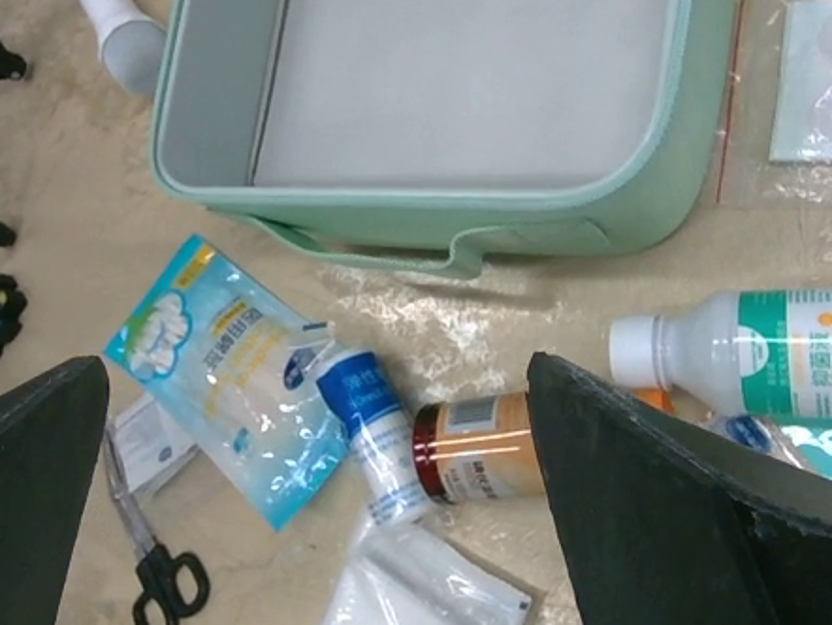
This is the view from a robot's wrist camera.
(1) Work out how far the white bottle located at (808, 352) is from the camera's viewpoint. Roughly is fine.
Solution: 23 centimetres.
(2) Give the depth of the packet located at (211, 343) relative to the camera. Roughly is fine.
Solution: 42 centimetres or so.
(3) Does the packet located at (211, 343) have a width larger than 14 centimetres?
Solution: No.
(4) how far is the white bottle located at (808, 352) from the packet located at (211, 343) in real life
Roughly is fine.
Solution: Approximately 28 centimetres.
